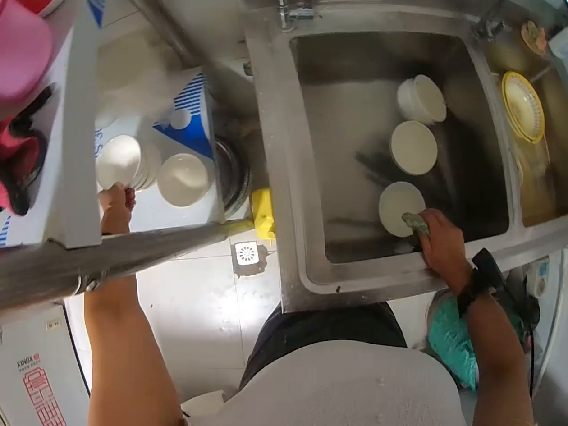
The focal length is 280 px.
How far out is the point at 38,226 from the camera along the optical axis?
15.8 cm

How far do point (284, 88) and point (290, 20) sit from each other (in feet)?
0.48

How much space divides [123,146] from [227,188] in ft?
1.44

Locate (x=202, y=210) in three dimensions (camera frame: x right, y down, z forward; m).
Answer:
(-0.180, -0.005, 0.596)

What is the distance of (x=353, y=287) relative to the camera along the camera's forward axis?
0.43 metres

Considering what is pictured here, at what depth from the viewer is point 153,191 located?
1.791 feet

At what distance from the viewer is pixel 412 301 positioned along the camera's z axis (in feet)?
4.55

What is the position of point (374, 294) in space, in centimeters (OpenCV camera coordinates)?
(15.5, 13.2, 43.3)

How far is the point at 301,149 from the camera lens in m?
0.44

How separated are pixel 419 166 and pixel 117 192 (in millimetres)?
651

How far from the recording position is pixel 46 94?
0.518 feet

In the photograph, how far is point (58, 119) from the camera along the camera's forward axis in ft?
0.52

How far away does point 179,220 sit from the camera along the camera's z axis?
0.57 meters

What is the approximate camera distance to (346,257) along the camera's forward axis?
0.48 meters

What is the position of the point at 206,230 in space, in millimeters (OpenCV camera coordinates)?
(-133, 31, 464)
